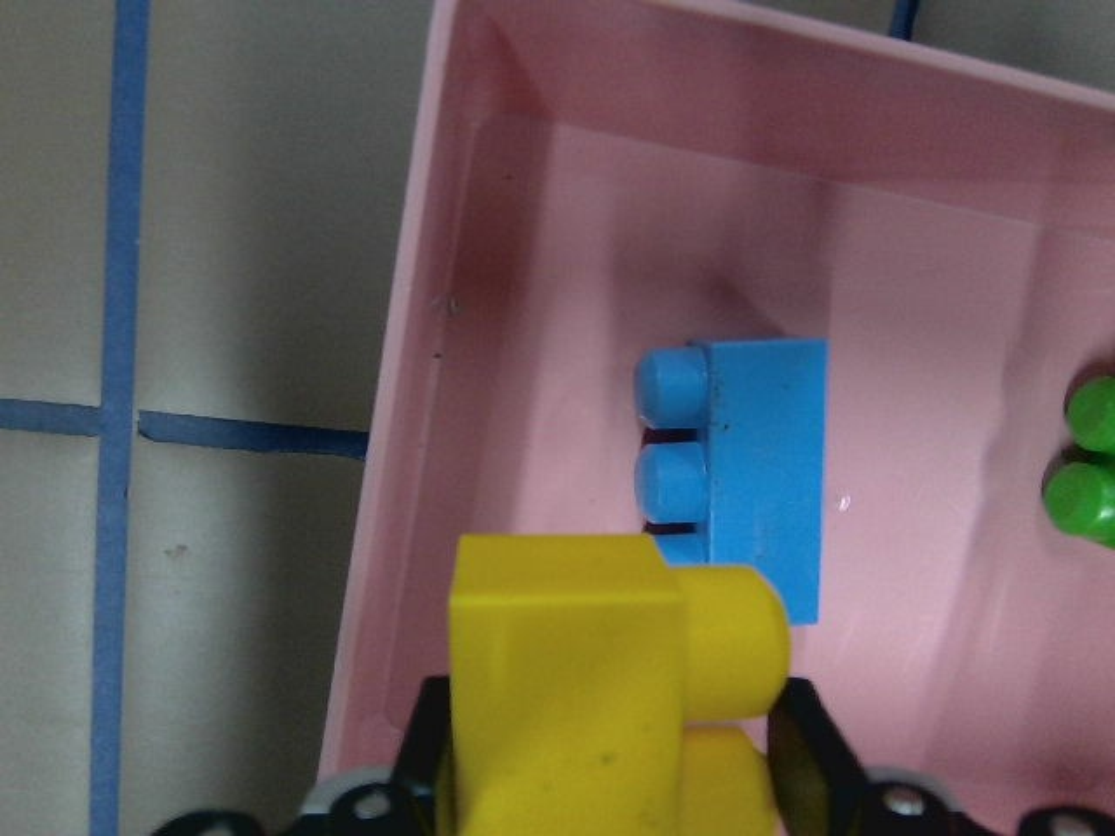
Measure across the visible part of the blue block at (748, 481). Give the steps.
True span ≈ 6.0 cm
Endpoints: (636, 481), (821, 481)
Span in the image = 821 - 636 = 185 px
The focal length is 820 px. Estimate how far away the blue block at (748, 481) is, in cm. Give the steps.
Depth = focal length × true span / span in the image = 820 × 6.0 / 185 = 26.6 cm
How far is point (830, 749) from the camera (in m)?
0.125
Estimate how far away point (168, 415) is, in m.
0.271
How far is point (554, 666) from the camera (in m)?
0.126
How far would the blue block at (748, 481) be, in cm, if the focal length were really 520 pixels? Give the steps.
Depth = focal length × true span / span in the image = 520 × 6.0 / 185 = 16.9 cm
